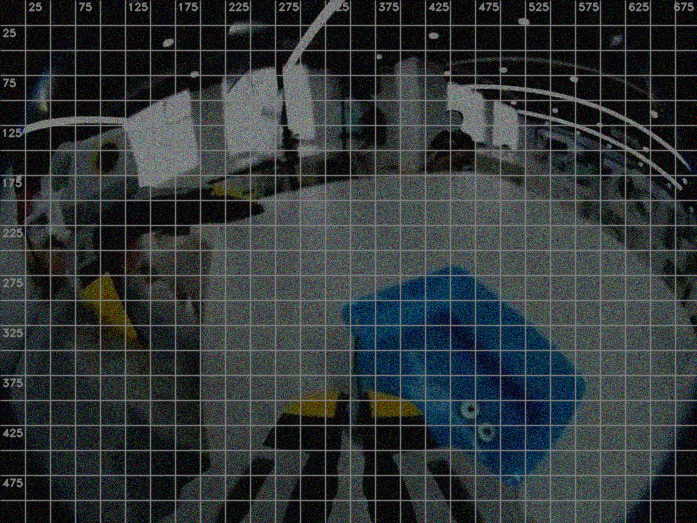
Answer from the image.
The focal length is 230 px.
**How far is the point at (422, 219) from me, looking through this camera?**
approx. 0.44 meters

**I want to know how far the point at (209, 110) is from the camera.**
approx. 2.42 meters

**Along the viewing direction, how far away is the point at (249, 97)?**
approx. 2.56 meters

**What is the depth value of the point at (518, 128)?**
approx. 3.69 meters

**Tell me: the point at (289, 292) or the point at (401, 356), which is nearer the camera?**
the point at (401, 356)

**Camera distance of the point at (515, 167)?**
approx. 2.04 meters

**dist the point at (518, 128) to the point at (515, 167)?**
approx. 3.68 meters

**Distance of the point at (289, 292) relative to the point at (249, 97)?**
approx. 4.01 meters

